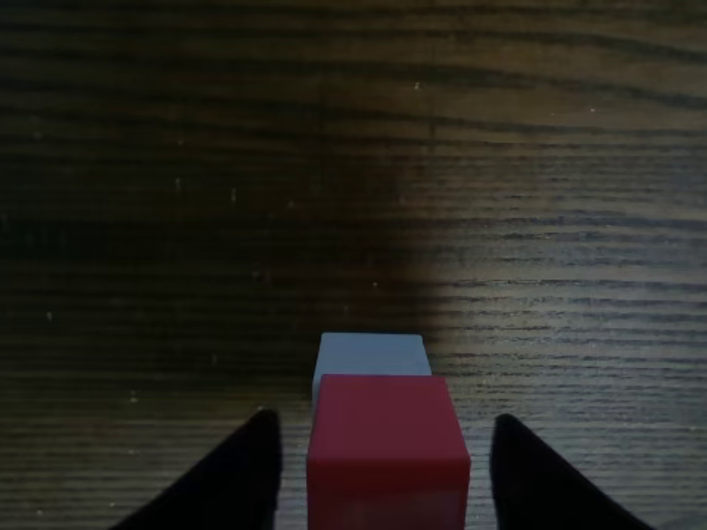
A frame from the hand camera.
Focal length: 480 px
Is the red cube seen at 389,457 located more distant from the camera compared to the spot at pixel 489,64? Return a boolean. False
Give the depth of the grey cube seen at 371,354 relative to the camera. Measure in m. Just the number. 0.113
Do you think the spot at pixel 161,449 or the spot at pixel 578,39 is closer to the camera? spot at pixel 578,39
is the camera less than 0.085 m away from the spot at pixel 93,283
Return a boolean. False
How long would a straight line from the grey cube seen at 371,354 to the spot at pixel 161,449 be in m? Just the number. 0.067
